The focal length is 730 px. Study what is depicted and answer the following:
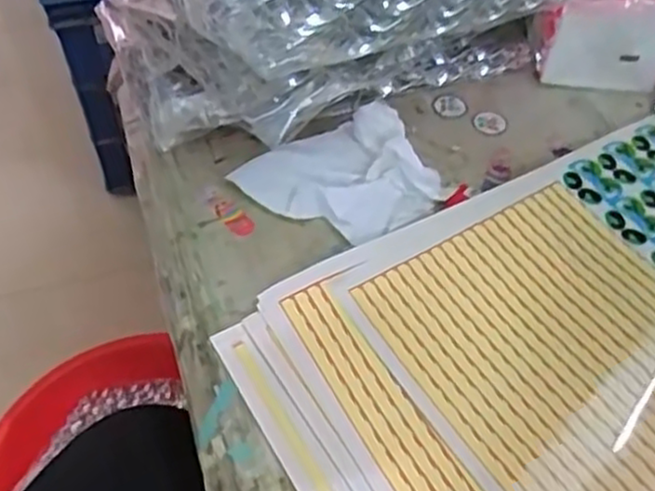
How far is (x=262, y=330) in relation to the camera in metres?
0.436

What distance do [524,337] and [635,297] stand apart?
0.260ft

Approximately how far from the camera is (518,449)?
384 millimetres

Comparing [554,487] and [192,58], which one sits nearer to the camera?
[554,487]

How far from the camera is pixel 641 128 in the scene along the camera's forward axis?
54.1 centimetres

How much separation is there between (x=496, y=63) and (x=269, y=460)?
37.2cm

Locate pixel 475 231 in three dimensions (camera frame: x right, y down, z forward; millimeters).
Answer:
(98, -10, 481)

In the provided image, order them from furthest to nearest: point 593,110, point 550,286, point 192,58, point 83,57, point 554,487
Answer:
point 83,57 > point 593,110 > point 192,58 > point 550,286 > point 554,487

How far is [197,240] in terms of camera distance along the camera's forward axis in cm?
48.0

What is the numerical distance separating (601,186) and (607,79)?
0.127 m

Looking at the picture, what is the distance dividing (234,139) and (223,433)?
23.6cm

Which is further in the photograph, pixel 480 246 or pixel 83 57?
pixel 83 57

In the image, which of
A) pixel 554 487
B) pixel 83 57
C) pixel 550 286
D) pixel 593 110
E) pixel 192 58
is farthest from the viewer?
pixel 83 57

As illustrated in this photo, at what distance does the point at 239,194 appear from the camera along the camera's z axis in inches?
20.26

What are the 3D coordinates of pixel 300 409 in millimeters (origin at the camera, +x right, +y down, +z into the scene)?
(-15, 91, 403)

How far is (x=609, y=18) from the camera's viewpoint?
1.819 feet

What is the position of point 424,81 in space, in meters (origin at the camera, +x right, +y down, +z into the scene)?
(0.078, -0.131, 0.579)

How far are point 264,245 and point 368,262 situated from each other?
0.238 ft

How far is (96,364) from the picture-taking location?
40.27 inches

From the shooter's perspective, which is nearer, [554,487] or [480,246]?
[554,487]

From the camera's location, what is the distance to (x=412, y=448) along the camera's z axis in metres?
0.383

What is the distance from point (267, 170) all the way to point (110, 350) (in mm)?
606

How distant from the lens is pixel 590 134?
0.566m
